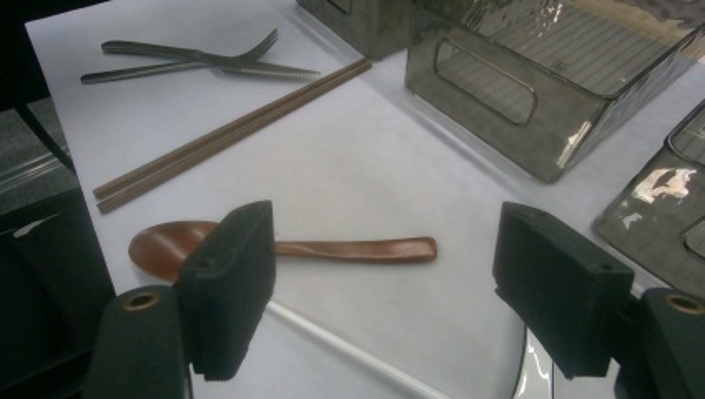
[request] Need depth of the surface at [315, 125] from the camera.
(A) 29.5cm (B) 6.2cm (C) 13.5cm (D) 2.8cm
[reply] (A)
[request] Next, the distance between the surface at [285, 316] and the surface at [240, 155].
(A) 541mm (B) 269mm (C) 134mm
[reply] (C)
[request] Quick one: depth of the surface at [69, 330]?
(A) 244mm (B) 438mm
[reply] (A)
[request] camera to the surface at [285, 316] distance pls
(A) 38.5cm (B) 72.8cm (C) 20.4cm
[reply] (C)
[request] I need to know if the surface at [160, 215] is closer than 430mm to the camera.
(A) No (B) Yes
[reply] (B)
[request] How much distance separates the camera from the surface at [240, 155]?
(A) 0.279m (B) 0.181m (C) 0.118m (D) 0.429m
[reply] (A)
